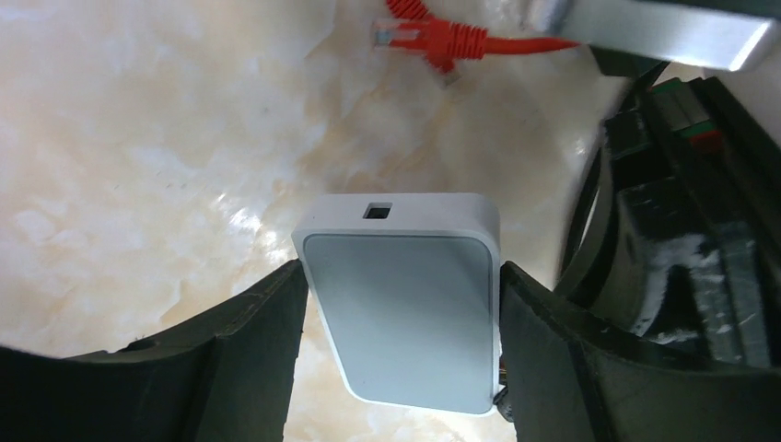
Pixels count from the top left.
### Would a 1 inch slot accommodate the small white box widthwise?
no

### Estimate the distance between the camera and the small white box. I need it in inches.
around 4.8 inches

